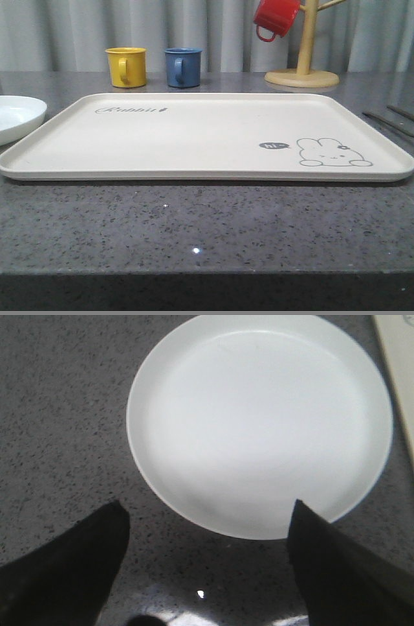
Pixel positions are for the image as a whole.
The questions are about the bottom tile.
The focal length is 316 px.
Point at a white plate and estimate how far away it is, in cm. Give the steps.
Pixel: (259, 424)
Edges: (126, 427), (391, 427)
Span in pixels = 391 - 126 = 265 px
Real span ≈ 19.1 cm
Distance = focal length × real span / span in pixels = 316 × 19.1 / 265 = 22.8 cm
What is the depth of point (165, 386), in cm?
26.0
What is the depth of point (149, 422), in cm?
24.7
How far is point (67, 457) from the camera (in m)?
0.253
